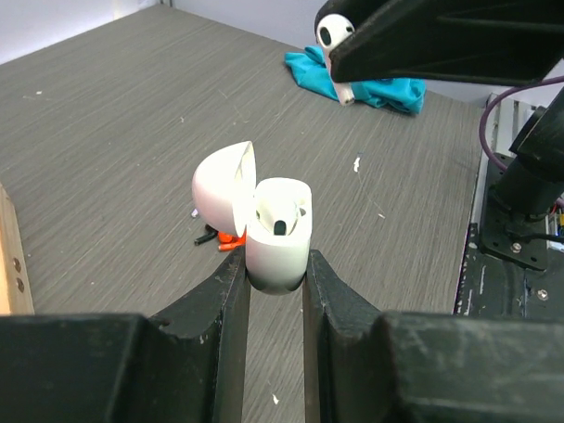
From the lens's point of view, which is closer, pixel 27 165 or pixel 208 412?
pixel 208 412

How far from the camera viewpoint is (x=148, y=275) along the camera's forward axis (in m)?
0.332

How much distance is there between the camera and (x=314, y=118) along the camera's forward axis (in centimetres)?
54.4

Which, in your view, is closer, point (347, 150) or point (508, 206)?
point (508, 206)

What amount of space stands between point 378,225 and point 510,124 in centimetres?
36.8

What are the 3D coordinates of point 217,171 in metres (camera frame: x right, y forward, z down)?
(-0.020, 0.111, -0.012)

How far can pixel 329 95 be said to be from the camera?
1.929ft

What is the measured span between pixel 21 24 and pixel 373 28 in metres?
0.687

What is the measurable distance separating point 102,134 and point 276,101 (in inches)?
10.04

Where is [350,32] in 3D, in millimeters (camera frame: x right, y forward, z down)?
(25, 133, -66)

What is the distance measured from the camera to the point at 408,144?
1.728 ft

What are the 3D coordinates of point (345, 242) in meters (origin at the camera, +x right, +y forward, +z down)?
(0.067, 0.387, 0.033)

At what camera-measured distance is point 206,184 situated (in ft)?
0.356

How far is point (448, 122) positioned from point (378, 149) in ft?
0.534

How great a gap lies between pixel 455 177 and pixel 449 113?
17.1 centimetres

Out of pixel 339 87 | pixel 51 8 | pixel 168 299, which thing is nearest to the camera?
pixel 339 87

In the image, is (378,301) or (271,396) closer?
(271,396)

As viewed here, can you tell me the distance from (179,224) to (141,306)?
0.314 feet

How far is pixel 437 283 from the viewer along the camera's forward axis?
365 millimetres

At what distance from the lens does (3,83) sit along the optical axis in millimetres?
515

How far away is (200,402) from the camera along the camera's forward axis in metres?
0.063

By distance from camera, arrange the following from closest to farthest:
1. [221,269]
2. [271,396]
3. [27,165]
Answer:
[221,269] → [271,396] → [27,165]

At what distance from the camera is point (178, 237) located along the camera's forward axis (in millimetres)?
366
